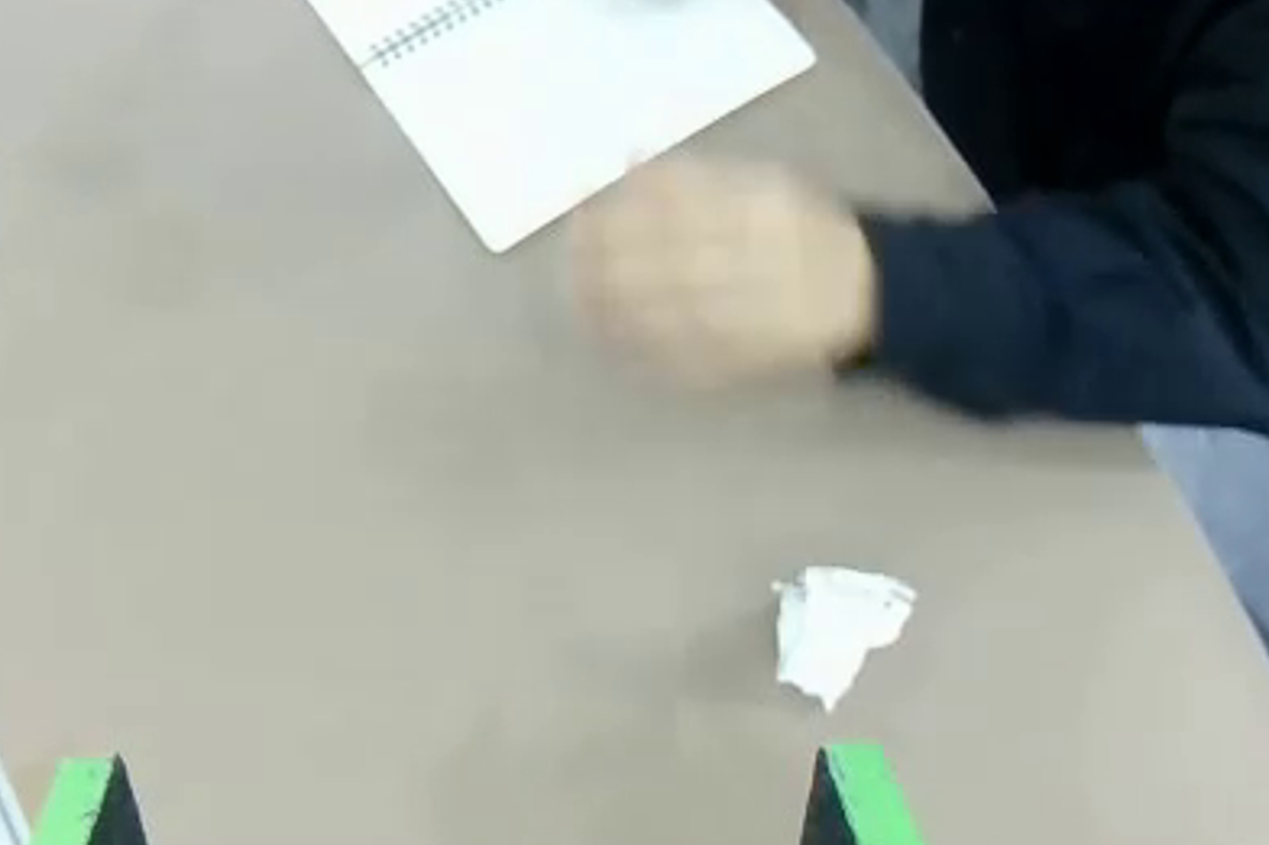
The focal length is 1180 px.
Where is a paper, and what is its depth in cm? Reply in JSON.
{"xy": [843, 616], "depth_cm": 54.0}
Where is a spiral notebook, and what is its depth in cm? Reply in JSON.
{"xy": [542, 53], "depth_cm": 61.1}
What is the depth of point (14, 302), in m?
0.602
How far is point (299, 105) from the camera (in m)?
0.615
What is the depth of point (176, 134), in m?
0.616
